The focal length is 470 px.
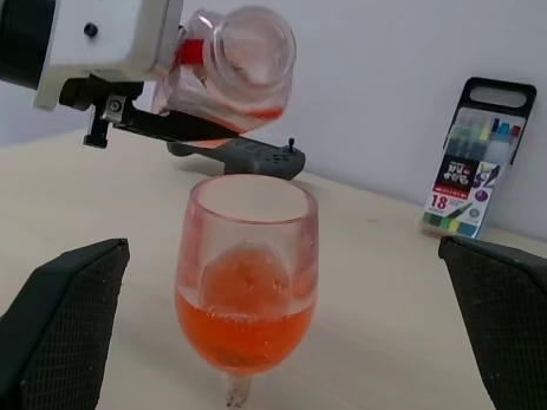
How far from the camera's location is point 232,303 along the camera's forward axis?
210 millimetres

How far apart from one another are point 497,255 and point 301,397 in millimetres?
269

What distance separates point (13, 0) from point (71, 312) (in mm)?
201

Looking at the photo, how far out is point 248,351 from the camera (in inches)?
8.66

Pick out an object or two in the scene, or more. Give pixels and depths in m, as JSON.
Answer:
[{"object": "bottle", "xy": [227, 73], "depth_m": 0.207}, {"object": "drink", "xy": [245, 327], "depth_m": 0.212}]

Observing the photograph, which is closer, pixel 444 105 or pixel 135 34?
pixel 135 34

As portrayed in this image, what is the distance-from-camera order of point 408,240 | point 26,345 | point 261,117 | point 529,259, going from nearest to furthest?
point 26,345, point 529,259, point 261,117, point 408,240

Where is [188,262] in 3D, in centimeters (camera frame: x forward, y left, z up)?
(21.7, 4.0, -2.7)

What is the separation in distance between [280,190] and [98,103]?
11.0cm

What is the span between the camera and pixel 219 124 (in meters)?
0.241

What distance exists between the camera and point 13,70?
22.0 centimetres

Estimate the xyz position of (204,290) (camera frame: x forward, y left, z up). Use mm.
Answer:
(212, 32, -39)

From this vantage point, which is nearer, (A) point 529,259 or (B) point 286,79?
(A) point 529,259

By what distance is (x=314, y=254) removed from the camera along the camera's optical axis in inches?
9.28

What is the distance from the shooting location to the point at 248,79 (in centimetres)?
21.1

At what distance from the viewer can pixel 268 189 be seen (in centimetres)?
22.5

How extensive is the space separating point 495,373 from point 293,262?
0.133 m

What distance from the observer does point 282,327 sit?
22.2 cm
